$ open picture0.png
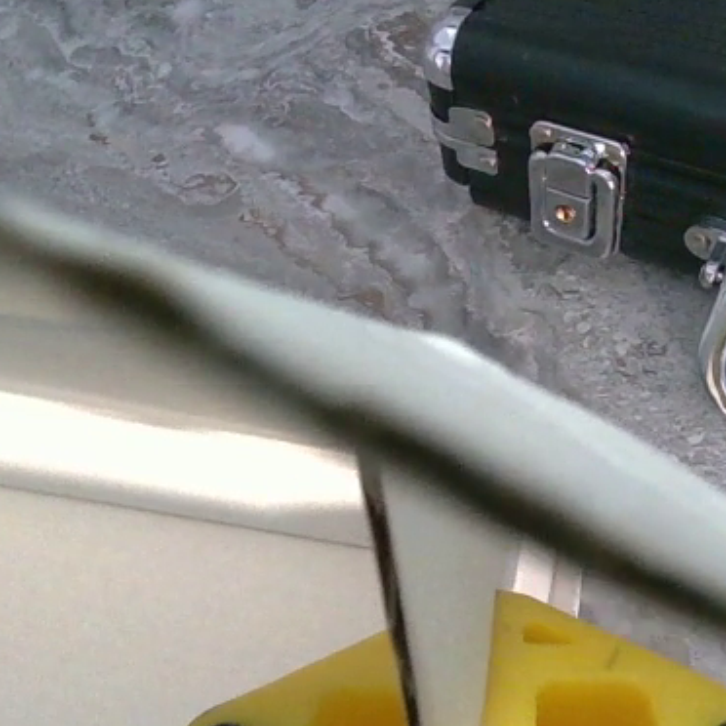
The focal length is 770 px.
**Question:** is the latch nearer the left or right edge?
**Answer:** right

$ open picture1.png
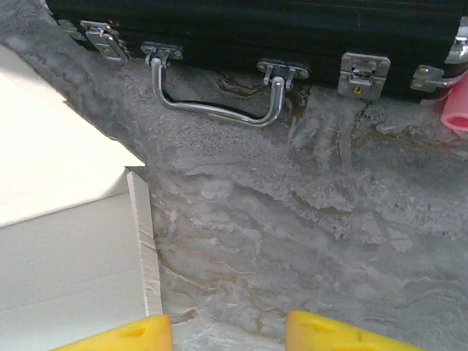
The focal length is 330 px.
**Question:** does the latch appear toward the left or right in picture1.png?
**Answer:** right

